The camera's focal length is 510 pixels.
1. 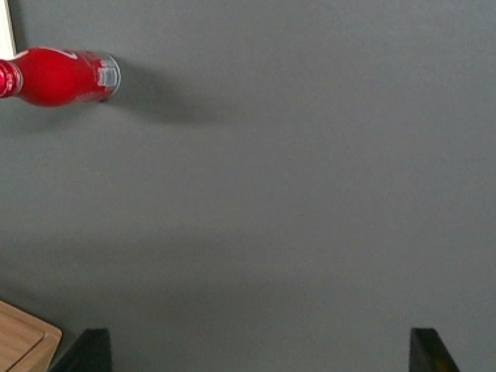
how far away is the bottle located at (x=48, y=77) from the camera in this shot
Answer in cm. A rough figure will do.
The bottle located at (x=48, y=77) sits about 42cm away.
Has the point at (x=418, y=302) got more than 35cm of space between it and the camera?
yes
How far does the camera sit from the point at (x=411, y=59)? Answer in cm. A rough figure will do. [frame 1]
Roughly 51cm from the viewpoint.
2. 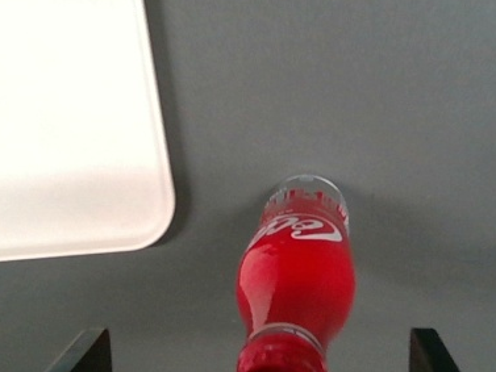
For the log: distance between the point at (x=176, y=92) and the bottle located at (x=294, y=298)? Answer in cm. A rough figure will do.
That's roughly 17cm.
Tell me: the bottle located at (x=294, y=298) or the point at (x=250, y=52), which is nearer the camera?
Pretty sure it's the bottle located at (x=294, y=298).
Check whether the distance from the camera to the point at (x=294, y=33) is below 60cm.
yes
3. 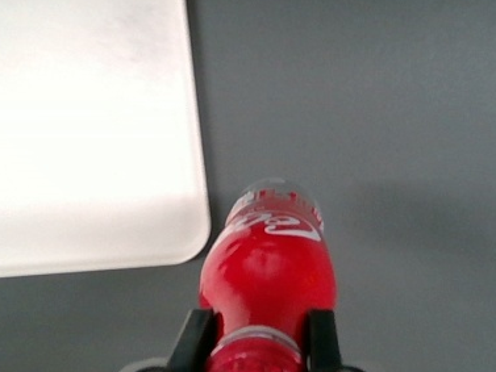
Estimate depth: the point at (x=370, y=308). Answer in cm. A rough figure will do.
The point at (x=370, y=308) sits about 45cm away.
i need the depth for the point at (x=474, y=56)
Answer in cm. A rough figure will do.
Somewhere near 41cm.
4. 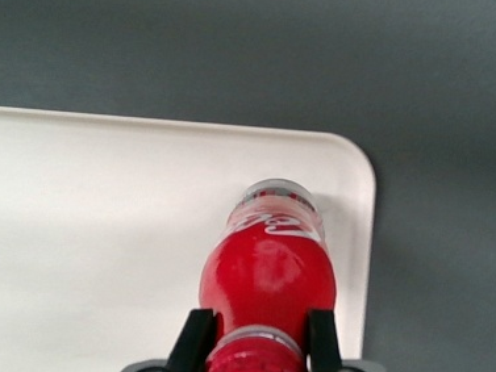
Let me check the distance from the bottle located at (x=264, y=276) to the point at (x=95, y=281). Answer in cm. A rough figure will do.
~22cm
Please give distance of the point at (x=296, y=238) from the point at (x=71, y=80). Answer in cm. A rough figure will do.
Roughly 24cm in a straight line.
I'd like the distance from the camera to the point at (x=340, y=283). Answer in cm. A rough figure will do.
That's 33cm.
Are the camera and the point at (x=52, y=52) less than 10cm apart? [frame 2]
no
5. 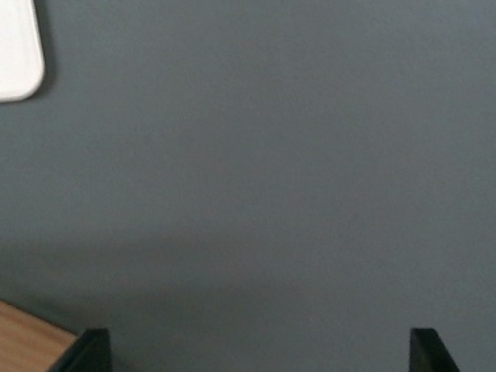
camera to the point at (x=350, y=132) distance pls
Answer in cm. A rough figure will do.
Its depth is about 50cm.
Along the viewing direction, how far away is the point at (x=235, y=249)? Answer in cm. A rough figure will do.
54cm.
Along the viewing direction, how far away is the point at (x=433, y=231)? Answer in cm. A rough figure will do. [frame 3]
44cm from the camera.
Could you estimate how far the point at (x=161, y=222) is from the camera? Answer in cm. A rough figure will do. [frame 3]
Around 46cm.
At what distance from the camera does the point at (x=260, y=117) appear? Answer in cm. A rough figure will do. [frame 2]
Close to 30cm.
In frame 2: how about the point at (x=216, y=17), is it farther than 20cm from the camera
yes
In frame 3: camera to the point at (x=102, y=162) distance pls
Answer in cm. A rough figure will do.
The point at (x=102, y=162) sits about 45cm away.
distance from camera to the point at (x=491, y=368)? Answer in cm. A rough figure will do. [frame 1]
Around 57cm.
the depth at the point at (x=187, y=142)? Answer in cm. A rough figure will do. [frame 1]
Looks like 55cm.
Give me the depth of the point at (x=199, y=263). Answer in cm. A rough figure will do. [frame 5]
That's 55cm.
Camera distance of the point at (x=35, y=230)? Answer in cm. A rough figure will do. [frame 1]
59cm, roughly.
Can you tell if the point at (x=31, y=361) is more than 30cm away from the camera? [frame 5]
yes
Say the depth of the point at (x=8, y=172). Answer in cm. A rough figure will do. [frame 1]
58cm or so.
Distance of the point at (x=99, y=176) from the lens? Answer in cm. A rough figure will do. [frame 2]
About 33cm.
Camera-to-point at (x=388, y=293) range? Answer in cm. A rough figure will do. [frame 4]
33cm, roughly.
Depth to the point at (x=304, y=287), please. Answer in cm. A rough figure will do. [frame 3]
Its depth is about 16cm.
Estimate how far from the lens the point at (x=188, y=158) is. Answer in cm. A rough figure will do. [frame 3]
Roughly 44cm.
